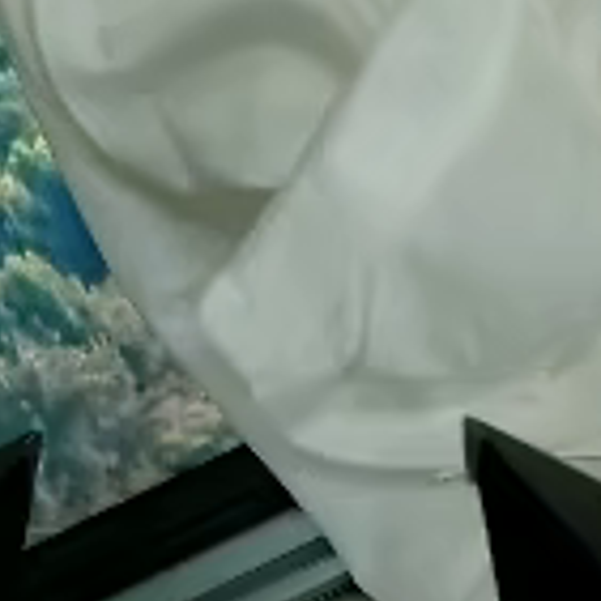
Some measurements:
Query: At what distance from the camera does point (134,172) appear?
Result: About 34.2 centimetres.
Query: Depth reading at point (300,500)?
Result: About 36.9 centimetres.
Query: Check whether the distance from the camera to point (564,125) is below 80 centimetres. True or false?
Result: True.
Query: From this vantage point, how far off is point (19,53)?
Result: About 33.1 centimetres.
Query: From the camera, how far is point (151,424)?
Result: About 38.1 centimetres.
Query: Does the gap between the lens and point (309,130) exceed 20 centimetres? True or false?
Result: True.
